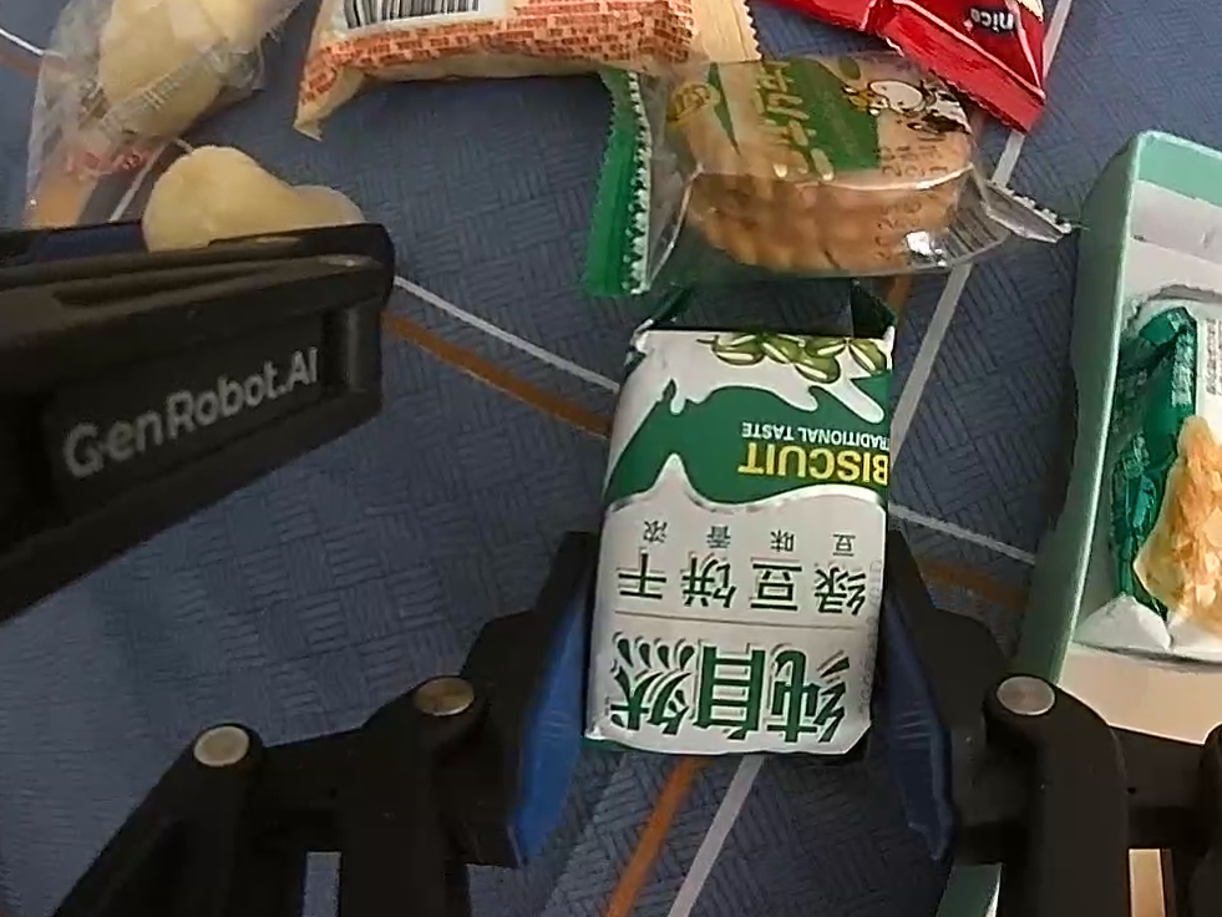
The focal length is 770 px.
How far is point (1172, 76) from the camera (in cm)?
15.5
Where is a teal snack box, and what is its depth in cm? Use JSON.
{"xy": [1110, 270], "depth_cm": 11.1}
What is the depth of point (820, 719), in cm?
9.5
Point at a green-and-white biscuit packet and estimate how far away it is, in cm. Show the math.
Location: (745, 545)
Opposite edges: (603, 506), (886, 529)
Span in pixels = sqrt((886 - 603)**2 + (529 - 506)**2) = 284 px
Real span ~ 3.9 cm
Distance from the camera = focal length * real span / span in pixels = 770 * 3.9 / 284 = 10.6 cm
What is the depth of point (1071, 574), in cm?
9.5
